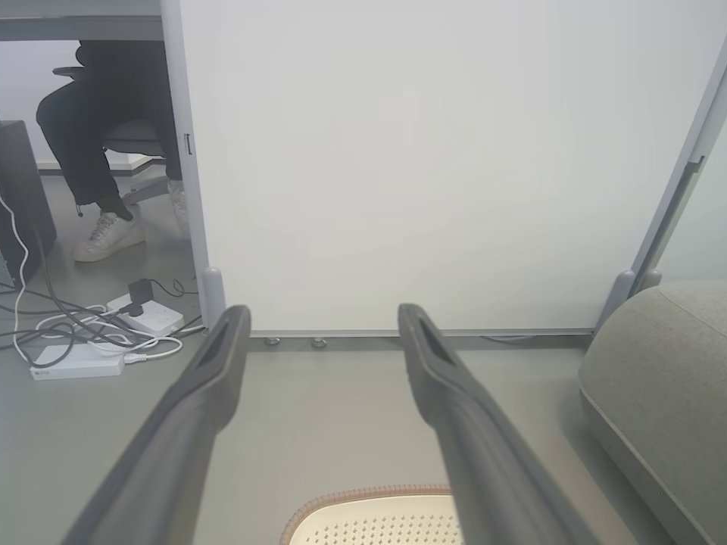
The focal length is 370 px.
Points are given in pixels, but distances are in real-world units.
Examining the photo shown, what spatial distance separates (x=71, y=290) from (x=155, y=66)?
80.4cm

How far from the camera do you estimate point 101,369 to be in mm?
777

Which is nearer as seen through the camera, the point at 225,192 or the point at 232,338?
the point at 232,338

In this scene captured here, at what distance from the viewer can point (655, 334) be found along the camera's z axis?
22.52 inches

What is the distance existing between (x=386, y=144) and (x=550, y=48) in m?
0.32

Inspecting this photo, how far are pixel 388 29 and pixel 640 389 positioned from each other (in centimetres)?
68.5

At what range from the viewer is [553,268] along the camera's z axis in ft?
2.88

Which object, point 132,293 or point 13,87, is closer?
point 132,293

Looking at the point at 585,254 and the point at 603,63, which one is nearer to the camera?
the point at 603,63

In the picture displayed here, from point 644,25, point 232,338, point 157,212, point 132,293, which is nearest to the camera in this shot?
point 232,338

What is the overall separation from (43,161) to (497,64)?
292.1 cm

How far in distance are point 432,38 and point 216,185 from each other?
45.0cm

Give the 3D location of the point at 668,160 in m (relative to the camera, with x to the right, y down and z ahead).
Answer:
(0.620, -0.228, 0.794)

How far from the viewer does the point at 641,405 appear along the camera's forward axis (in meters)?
0.57

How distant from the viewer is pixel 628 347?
61.3cm

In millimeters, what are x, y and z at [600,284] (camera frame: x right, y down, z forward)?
(562, 30, 920)

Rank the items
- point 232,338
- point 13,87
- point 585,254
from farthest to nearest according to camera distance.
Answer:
point 13,87 → point 585,254 → point 232,338

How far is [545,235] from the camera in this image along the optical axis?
0.83 metres

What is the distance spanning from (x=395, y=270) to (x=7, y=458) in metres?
0.82

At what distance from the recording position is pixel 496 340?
102.2 cm

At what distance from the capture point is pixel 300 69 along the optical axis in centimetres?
61.5

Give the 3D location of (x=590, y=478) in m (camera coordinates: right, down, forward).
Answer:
(0.405, 0.369, 0.666)

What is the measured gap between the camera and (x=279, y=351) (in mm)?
908
